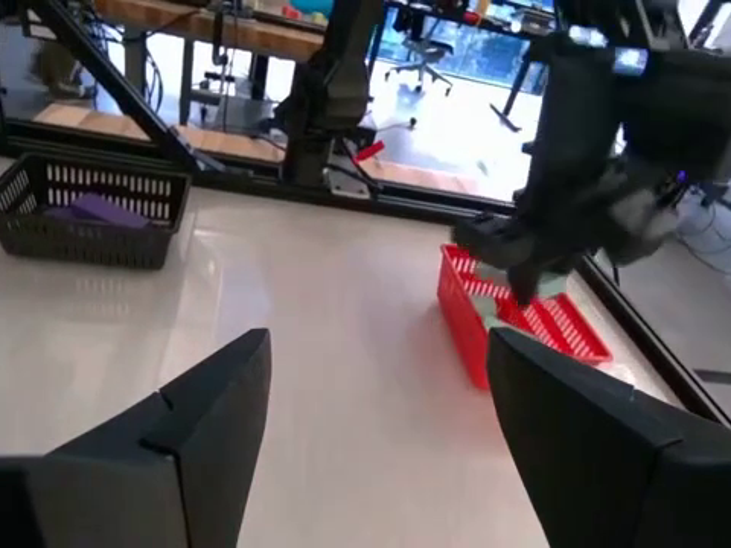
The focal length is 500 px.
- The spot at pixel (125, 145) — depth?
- Roughly 23.2 inches from the viewpoint.
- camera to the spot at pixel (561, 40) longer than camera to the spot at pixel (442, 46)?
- no
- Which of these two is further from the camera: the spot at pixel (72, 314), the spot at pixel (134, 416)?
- That's the spot at pixel (72, 314).
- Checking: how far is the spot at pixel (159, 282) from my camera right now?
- The camera is 17.0 inches from the spot at pixel (159, 282).
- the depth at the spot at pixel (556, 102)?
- The spot at pixel (556, 102) sits about 13.6 inches away.
